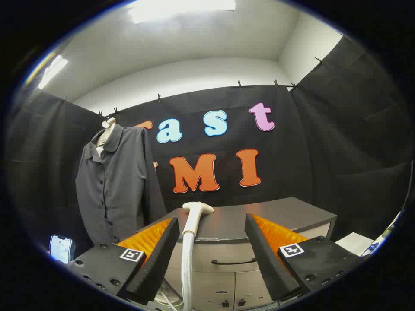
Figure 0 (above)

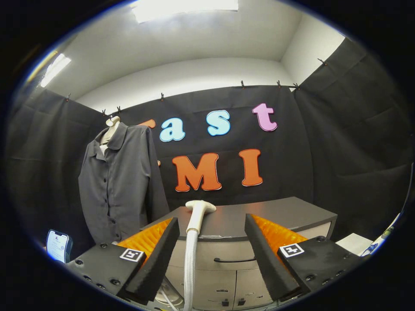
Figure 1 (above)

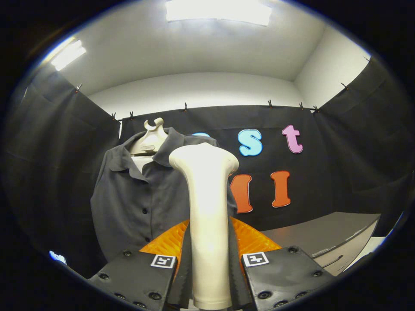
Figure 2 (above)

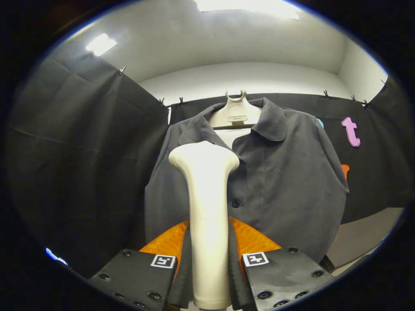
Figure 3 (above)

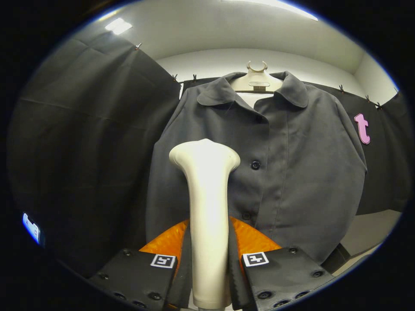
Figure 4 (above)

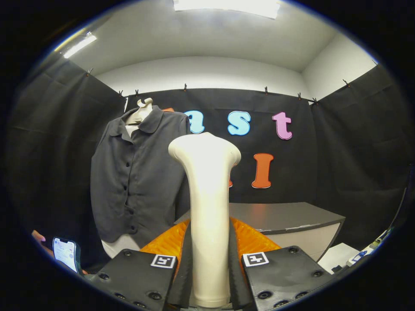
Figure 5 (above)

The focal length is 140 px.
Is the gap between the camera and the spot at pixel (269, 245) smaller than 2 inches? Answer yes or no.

no

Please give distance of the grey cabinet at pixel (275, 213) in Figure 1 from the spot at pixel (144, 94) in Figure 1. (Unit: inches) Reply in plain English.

About 90.7 inches.

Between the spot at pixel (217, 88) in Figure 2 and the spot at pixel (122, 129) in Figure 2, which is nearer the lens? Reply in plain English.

I'd say the spot at pixel (122, 129) in Figure 2.

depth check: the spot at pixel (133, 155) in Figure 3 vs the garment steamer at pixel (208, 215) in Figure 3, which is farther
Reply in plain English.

The spot at pixel (133, 155) in Figure 3 is further.

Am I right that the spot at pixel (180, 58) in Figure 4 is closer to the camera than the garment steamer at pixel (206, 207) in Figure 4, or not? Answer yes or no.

no

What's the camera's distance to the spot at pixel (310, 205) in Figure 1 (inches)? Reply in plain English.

15.9 inches, roughly.

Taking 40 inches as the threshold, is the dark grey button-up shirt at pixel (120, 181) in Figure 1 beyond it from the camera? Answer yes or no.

no

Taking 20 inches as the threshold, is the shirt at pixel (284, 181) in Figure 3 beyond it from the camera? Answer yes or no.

no

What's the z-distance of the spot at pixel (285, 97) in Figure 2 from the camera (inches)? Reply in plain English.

I'd estimate 72.2 inches.

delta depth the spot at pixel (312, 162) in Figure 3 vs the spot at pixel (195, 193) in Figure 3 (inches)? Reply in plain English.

Something like 4.1 inches.

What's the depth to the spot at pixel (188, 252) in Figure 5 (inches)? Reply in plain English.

3.0 inches from the camera.

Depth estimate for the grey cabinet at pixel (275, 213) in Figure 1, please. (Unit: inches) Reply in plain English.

Looks like 16.2 inches.

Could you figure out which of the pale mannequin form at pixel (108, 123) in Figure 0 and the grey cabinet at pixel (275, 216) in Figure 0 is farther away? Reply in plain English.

The pale mannequin form is the farther one.

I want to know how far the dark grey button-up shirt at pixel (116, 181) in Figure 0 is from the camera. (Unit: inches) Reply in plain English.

Maybe 17.8 inches.

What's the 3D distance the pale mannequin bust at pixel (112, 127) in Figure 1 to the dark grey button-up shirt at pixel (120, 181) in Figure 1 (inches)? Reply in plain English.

About 13.1 inches, straight-line.

